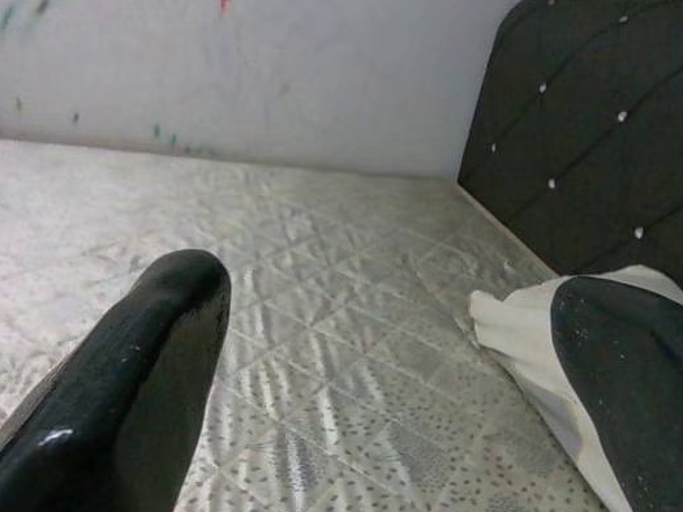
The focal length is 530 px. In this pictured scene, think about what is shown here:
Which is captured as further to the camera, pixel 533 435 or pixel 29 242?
pixel 29 242

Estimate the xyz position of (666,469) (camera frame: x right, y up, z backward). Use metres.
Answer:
(0.046, -0.030, -0.073)

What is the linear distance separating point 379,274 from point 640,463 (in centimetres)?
92.9

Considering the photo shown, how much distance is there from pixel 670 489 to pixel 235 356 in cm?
69.3

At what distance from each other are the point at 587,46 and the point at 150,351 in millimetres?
1217

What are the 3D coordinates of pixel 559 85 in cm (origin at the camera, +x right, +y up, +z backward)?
(47.9, 37.5, -114.1)

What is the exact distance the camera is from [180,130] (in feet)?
4.522

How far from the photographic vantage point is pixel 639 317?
7.7cm

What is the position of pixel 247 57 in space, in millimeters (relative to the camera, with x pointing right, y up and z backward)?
(-234, 492, -1326)

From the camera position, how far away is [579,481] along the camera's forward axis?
2.093ft

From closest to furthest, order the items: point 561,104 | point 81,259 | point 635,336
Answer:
point 635,336 < point 81,259 < point 561,104

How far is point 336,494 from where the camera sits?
0.562 m

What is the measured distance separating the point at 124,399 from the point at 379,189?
1364 millimetres

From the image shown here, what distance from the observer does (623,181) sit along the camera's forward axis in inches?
37.83

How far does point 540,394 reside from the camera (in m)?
0.694

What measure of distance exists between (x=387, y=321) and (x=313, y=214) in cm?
40.9

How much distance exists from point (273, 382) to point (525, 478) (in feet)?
1.099

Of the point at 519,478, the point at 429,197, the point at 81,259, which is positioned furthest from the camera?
the point at 429,197

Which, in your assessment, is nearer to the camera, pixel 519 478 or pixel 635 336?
pixel 635 336

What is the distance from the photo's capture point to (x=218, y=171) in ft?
4.360

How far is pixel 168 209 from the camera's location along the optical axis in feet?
3.592

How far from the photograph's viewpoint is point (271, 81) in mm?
1363

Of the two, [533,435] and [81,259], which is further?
[81,259]
